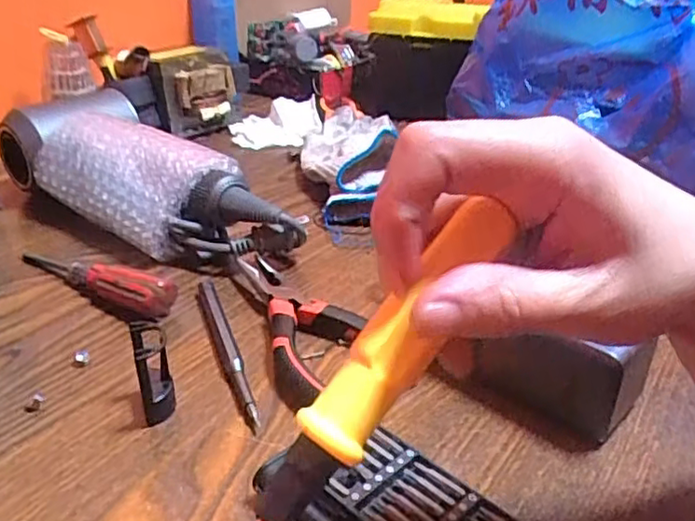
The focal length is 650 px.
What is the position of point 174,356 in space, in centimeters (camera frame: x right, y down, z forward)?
(-9.9, 5.5, 37.7)

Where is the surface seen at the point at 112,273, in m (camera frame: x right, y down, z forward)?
(-0.145, 0.008, 0.406)

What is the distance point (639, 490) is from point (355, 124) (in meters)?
0.438

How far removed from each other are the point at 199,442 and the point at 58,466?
62 millimetres

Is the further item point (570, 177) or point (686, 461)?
point (686, 461)

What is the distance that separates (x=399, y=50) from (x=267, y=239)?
0.339 metres

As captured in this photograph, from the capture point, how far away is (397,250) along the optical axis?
0.538 feet

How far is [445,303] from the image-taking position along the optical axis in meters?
0.160

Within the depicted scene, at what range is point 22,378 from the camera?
35.3 cm

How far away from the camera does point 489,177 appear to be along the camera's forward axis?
6.47 inches

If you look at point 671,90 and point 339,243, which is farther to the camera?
point 339,243

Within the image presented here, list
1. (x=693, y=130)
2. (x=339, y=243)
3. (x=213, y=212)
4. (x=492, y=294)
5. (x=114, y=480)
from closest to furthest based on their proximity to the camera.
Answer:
(x=492, y=294)
(x=114, y=480)
(x=693, y=130)
(x=213, y=212)
(x=339, y=243)

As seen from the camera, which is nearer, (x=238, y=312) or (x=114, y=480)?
(x=114, y=480)

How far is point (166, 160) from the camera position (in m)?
0.464

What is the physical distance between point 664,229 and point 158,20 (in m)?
1.017

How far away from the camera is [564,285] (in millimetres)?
170

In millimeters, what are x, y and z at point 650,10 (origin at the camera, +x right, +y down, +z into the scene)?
(205, -169, 427)

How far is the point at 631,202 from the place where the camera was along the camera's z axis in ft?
0.562

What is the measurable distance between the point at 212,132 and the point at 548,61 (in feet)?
1.233

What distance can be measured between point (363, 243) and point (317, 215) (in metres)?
0.056

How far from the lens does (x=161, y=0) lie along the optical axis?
36.91 inches

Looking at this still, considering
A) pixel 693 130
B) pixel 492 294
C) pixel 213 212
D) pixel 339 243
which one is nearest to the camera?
pixel 492 294

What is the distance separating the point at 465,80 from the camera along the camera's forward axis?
499 mm
